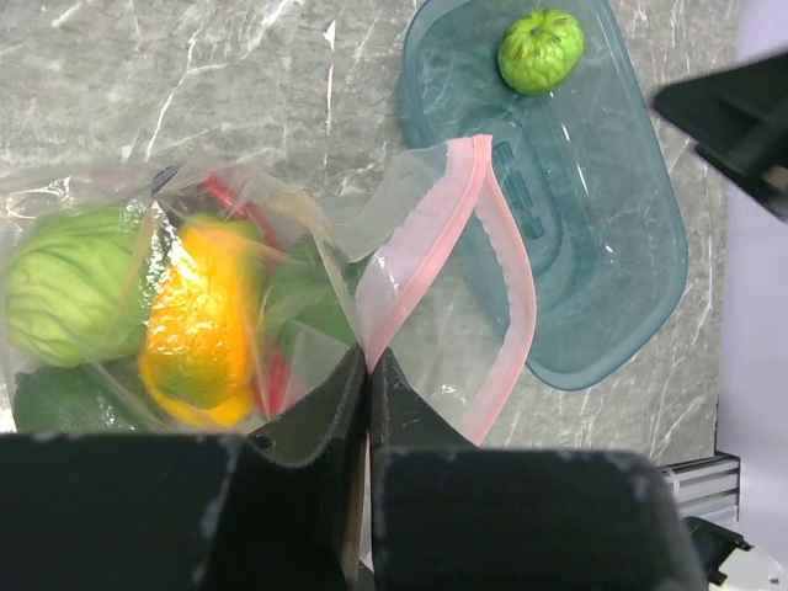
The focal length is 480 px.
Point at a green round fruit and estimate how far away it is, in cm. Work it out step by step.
Pixel: (539, 52)
Edge pixels: (505, 33), (574, 68)
Apparent span = sqrt((574 - 505)^2 + (68 - 33)^2) = 77 px
Real span ≈ 7.1 cm
Depth = focal length * real span / apparent span = 480 * 7.1 / 77 = 44.3 cm
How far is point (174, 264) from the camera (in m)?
0.256
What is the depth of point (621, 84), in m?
0.478
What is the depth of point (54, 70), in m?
0.316
